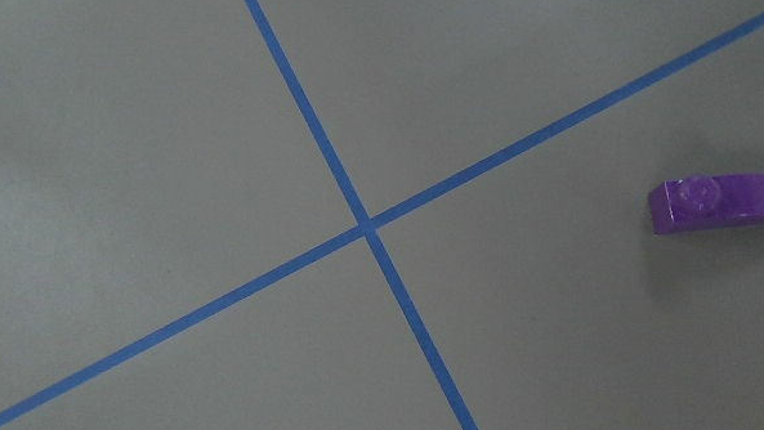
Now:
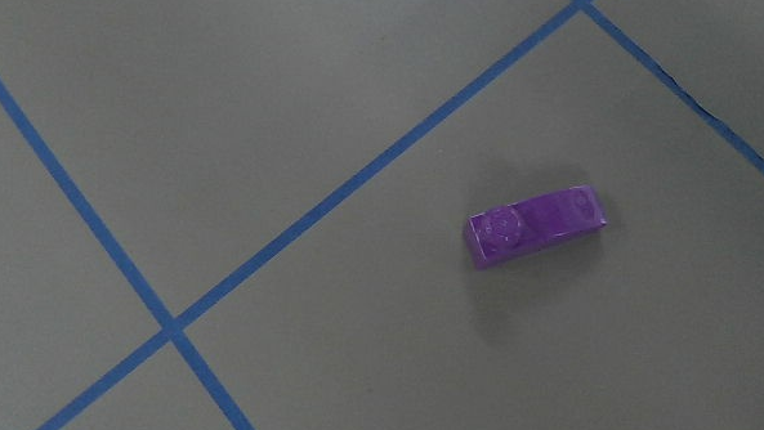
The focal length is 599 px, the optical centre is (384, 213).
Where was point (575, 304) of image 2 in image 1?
[746, 285]
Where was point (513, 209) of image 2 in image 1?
[713, 179]
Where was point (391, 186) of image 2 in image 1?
[586, 140]
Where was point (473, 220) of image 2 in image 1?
[668, 184]
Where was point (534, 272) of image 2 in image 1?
[711, 247]
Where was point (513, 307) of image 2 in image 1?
[684, 274]
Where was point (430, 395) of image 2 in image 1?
[590, 336]
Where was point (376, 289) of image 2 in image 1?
[556, 230]
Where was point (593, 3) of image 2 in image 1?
out of view
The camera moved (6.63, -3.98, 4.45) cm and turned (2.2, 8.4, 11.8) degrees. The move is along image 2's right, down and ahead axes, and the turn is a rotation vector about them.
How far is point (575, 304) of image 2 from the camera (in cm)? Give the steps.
In image 1: (746, 285)
Lens distortion: small
Without the rotation = (746, 285) rotated by (-2.2, -8.4, -11.8) degrees = (645, 240)
Disparity in x = 645 - 575 = 70 px
Pixels from centre = 645 - 384 = 261 px
Depth = (focal length × move right - pixels from centre × move ahead) / disparity = (599 × 6.63 - 261 × 4.45) / 70 = (3971.37 - 1161.45) / 70 = 2809.92 / 70 = 40.1 cm
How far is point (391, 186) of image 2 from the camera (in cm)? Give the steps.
In image 1: (586, 140)
Lens distortion: small
Without the rotation = (586, 140) rotated by (-2.2, -8.4, -11.8) degrees = (476, 136)
Disparity in x = 476 - 391 = 85 px
Pixels from centre = 476 - 384 = 92 px
Depth = (focal length × move right - pixels from centre × move ahead) / disparity = (599 × 6.63 - 92 × 4.45) / 85 = (3971.37 - 409.4) / 85 = 3561.97 / 85 = 41.9 cm
